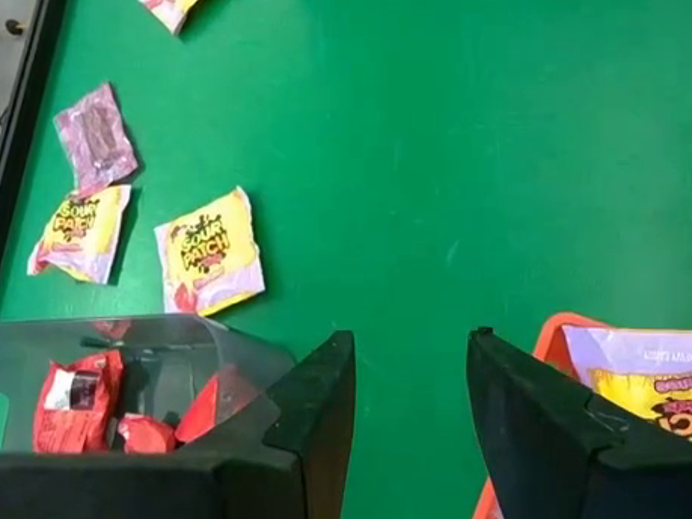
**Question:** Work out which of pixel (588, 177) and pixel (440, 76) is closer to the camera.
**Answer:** Pixel (588, 177) sits closer.

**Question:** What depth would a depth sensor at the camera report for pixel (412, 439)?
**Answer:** Roughly 25.7 cm.

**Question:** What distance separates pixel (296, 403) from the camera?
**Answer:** It's roughly 7.2 cm from the lens.

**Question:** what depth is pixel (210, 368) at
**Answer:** Close to 31.8 cm.

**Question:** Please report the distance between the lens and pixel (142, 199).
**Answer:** I'd say 38.8 cm.

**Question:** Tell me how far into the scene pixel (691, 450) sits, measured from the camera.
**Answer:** The camera is 5.5 cm from pixel (691, 450).

